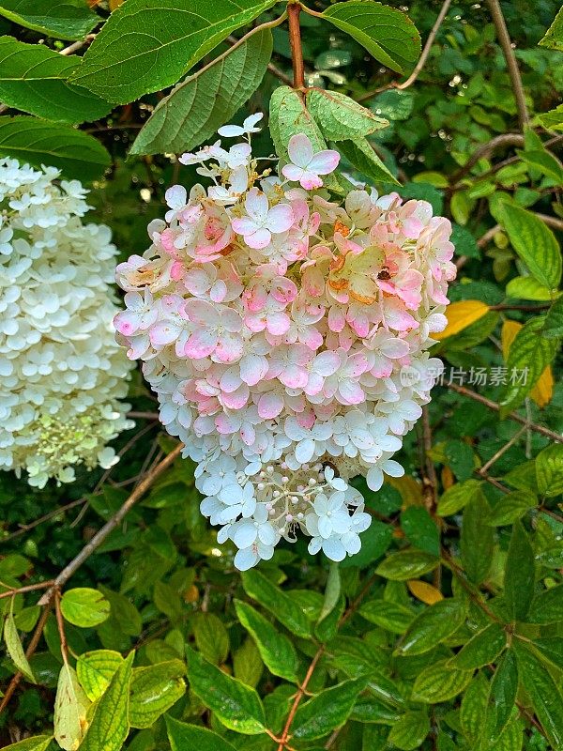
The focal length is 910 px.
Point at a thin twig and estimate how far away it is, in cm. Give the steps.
Location: (112, 524)
Edges: (40, 603), (181, 443)
Apparent span = √((181 - 40)² + (603 - 443)²) = 213 px
Real span ≈ 13.0 cm
Distance = focal length × real span / apparent span = 910 × 13.0 / 213 = 55.5 cm
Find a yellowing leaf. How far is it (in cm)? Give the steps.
Location: (545, 377)
Edges: (503, 324), (549, 401)
Apparent span = √((549 - 503)² + (401 - 324)²) = 90 px
Real span ≈ 5.8 cm
Distance = focal length × real span / apparent span = 910 × 5.8 / 90 = 58.6 cm
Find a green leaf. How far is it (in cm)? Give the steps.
Location: (205, 100)
Edges: (131, 153), (270, 44)
Apparent span = √((270 - 131)² + (153 - 44)²) = 177 px
Real span ≈ 8.1 cm
Distance = focal length × real span / apparent span = 910 × 8.1 / 177 = 41.6 cm
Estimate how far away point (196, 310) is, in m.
0.36
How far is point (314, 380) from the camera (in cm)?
36.8
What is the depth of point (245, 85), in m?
0.42
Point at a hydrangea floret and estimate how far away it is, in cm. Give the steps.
Location: (287, 340)
Edges: (257, 118), (295, 539)
Apparent span = √((295 - 257)² + (539 - 118)²) = 423 px
Real span ≈ 17.5 cm
Distance = focal length × real span / apparent span = 910 × 17.5 / 423 = 37.6 cm
